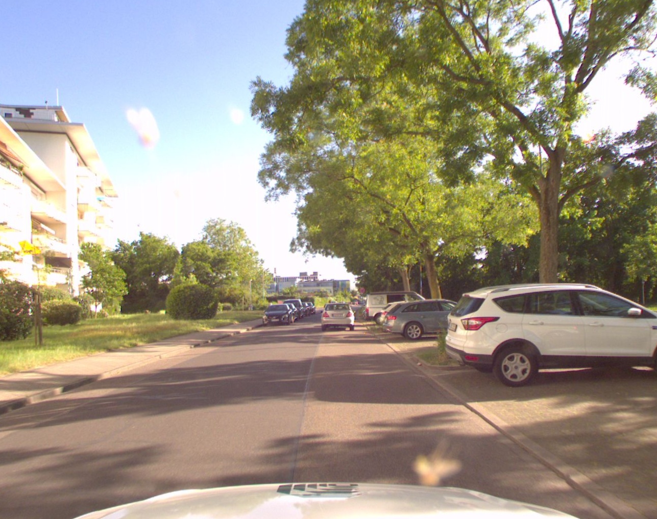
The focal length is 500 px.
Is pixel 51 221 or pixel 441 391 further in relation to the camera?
pixel 51 221

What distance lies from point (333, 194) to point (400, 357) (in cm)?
1133

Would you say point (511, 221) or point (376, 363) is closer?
point (376, 363)

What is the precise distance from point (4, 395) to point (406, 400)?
6.68 m

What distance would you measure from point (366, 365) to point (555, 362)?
13.6 ft

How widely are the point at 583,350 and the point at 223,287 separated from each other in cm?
7038

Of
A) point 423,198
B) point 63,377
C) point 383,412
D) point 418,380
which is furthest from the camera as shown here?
point 423,198

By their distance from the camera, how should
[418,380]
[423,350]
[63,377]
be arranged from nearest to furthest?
[418,380] → [63,377] → [423,350]

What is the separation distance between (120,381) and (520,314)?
7.65 metres

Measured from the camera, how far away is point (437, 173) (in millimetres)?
10883

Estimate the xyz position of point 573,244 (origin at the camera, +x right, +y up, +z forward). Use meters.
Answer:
(25.30, 1.46, 52.85)

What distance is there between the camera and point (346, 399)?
23.9 ft

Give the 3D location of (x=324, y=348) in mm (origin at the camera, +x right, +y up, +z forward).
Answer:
(-161, -2772, 15369)

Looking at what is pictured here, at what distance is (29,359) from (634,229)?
193 feet

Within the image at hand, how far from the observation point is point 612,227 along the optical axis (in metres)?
54.3

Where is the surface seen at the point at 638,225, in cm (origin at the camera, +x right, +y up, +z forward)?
(3126, 331, 5168)

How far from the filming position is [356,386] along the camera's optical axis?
334 inches

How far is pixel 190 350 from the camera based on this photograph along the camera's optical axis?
52.2 feet

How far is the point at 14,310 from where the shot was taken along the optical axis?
62.6ft

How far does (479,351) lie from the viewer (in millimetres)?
8426

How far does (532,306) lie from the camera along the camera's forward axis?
858 centimetres

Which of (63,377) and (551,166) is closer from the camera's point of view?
(63,377)

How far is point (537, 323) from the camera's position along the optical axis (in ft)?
27.6
